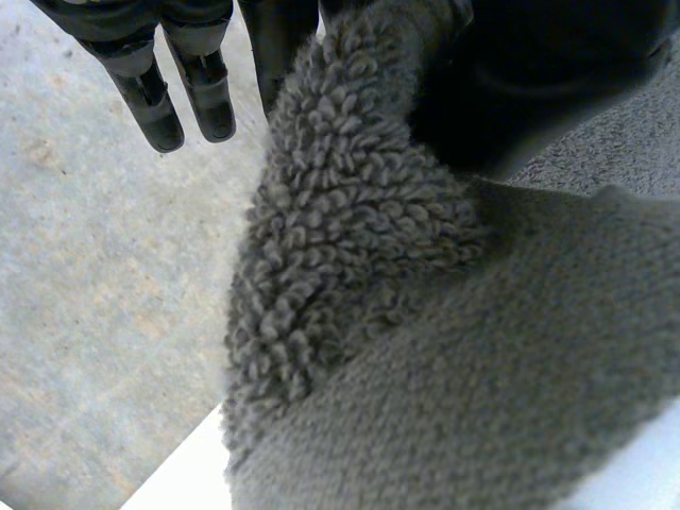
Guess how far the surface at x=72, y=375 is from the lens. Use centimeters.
54.1 centimeters
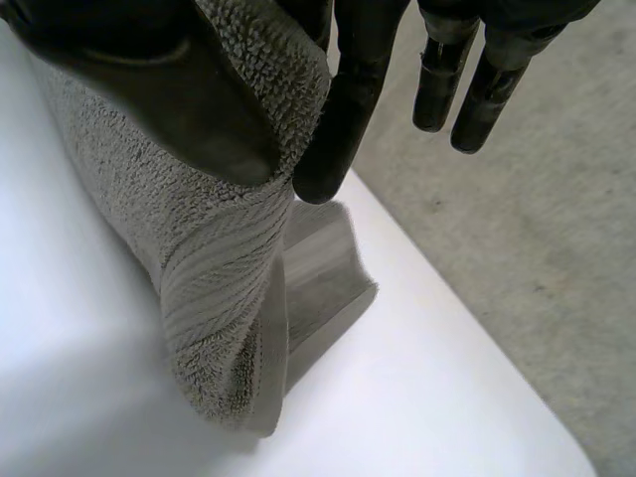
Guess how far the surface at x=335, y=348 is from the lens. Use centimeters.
32.1 centimeters
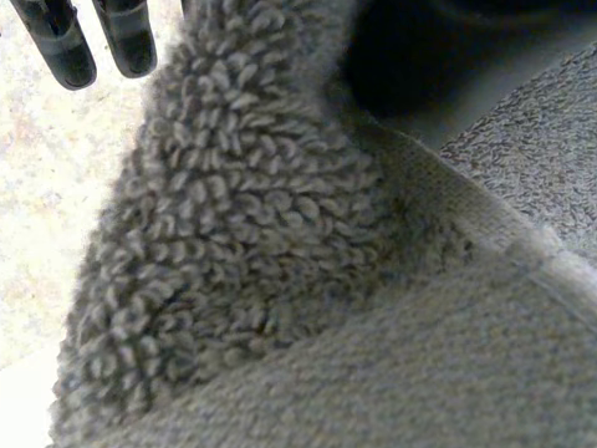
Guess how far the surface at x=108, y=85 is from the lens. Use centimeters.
63.3 centimeters
